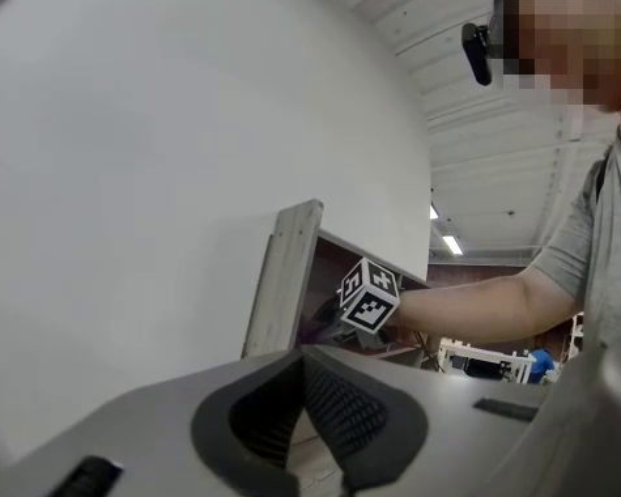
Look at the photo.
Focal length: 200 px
[request] What's the camera depth reading for the pale wall at pixel <124, 158>? Reply in plain English.
[reply] Along the camera's viewing axis, the pale wall at pixel <124, 158> is 226 millimetres out.
[request] What's the distance to point <445, 198> from the camera position? Reply in plain English.
[reply] The picture puts point <445, 198> at a depth of 2841 millimetres.
[request] Depth reading at point <268, 192>? Reply in plain English.
[reply] The distance between the lens and point <268, 192> is 407 millimetres.
[request] 900 millimetres — is point <258, 175> closer than that to the camera? (Y/N)
[reply] Y
[request] How far from the camera would you say point <320, 205> is? Reply in plain English.
[reply] Point <320, 205> sits 318 millimetres from the camera.
[request] Judging from the image, how far is the pale wall at pixel <124, 158> from point <268, 192>? Reply in plain English.
[reply] The distance of the pale wall at pixel <124, 158> from point <268, 192> is about 280 millimetres.
[request] How far off is point <127, 195> from whoever took this picture? Reply in plain English.
[reply] From where the picture was taken, point <127, 195> is about 233 millimetres away.
